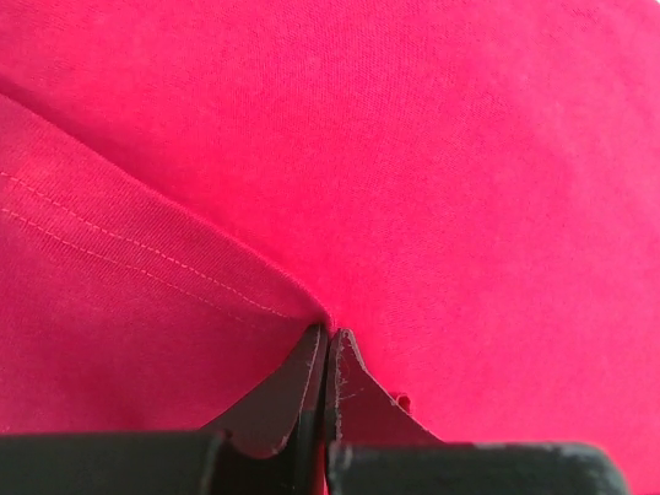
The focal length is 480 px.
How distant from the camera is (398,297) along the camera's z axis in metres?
0.172

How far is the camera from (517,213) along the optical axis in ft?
0.615

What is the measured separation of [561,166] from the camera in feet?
0.630

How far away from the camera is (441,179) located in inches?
6.64

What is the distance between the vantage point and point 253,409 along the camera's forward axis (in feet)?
0.276

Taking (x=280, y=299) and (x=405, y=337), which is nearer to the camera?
(x=280, y=299)

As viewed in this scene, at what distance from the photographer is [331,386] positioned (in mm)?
95

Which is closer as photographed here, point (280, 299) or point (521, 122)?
point (280, 299)

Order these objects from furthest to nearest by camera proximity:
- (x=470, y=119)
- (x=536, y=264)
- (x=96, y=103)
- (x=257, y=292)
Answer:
1. (x=536, y=264)
2. (x=470, y=119)
3. (x=257, y=292)
4. (x=96, y=103)

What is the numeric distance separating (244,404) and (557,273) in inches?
6.57

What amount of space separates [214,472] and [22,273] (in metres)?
0.105

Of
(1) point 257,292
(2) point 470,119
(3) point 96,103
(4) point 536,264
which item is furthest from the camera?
(4) point 536,264

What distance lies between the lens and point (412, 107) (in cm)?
15.8

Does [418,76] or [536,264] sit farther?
[536,264]

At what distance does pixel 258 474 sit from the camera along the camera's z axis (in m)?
0.045

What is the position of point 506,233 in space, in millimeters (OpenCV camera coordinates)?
(70, -5, 188)

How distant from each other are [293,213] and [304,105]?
3.2 centimetres

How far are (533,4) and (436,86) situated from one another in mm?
52

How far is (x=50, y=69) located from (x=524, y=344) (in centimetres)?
19.6

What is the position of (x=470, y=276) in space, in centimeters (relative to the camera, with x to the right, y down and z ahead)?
(5.5, 1.2, 18.5)

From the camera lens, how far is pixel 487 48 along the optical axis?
6.48 inches

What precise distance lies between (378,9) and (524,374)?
0.534ft

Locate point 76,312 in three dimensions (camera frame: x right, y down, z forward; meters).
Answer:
(-0.065, 0.017, 0.125)
